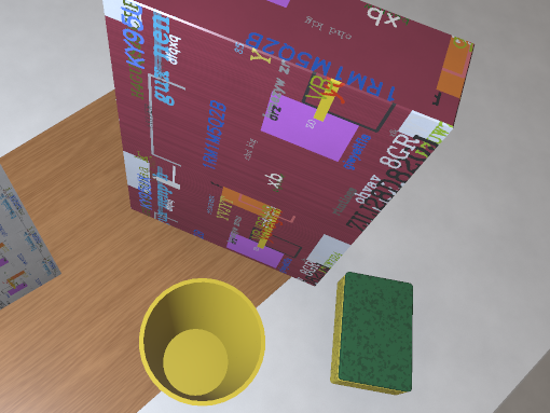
Prompt: What is the distance between the camera and the sponge located at 373,334?
Response: 46.1 cm

Prompt: Please tell me the depth of the box located at 269,100 as seen from the camera.
Response: 29.5 cm

Prompt: Check the photo: how much farther is the surface at 45,217 than the surface at 426,46?
Response: 19.4 cm

